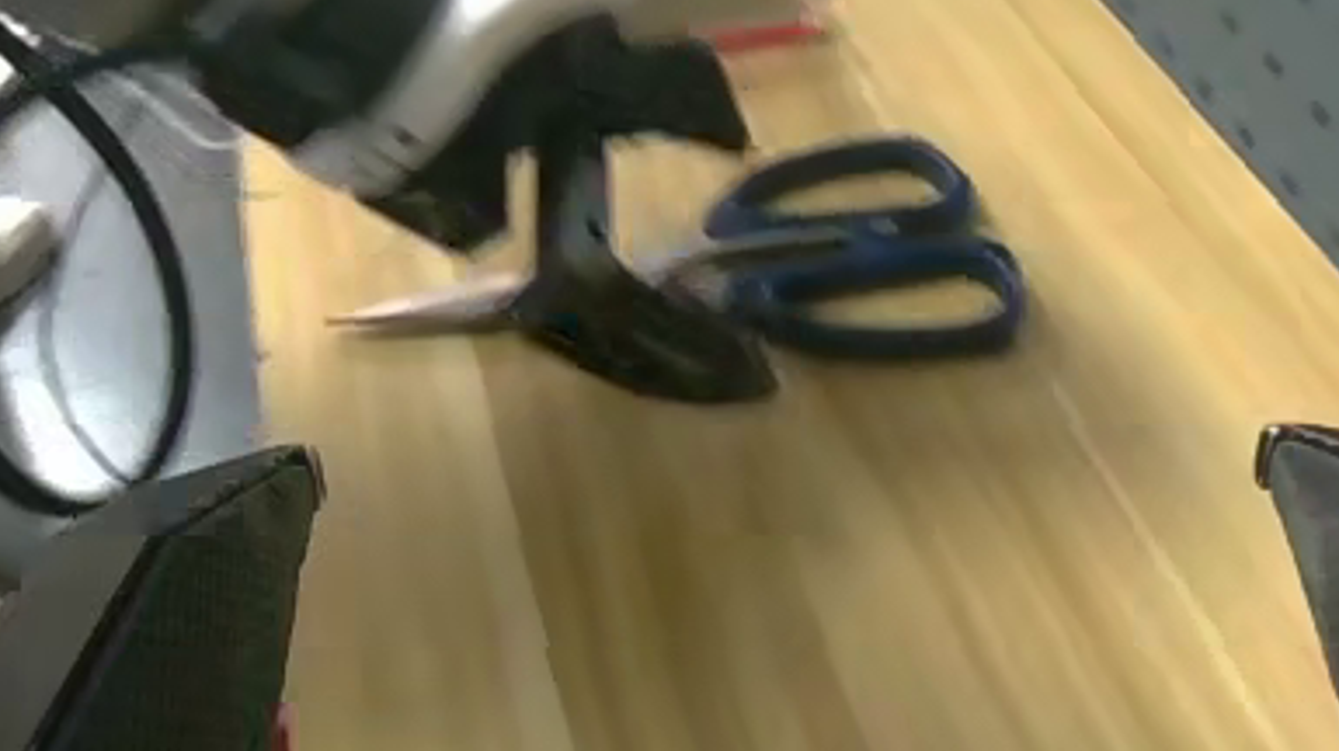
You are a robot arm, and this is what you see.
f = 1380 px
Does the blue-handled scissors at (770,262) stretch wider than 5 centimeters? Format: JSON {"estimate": true}
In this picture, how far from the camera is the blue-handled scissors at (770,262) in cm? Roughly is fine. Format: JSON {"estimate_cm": 39}
